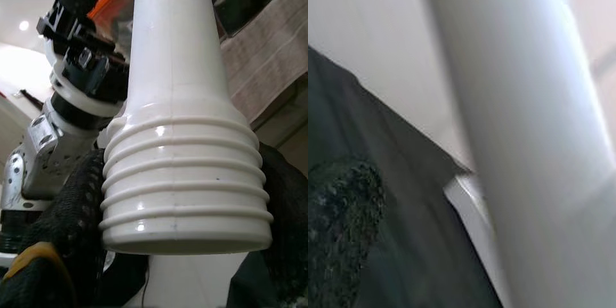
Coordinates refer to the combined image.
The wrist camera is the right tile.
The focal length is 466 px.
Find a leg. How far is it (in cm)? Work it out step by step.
Position in the image: (523, 144)
Opposite edges: (470, 151), (602, 114)
Apparent span = √((602 - 470)² + (151 - 114)²) = 137 px
Actual span ≈ 2.9 cm
Depth = focal length × actual span / apparent span = 466 × 2.9 / 137 = 9.9 cm
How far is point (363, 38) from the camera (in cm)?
85.8
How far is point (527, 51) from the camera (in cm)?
9.3
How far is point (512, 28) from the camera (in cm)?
9.3
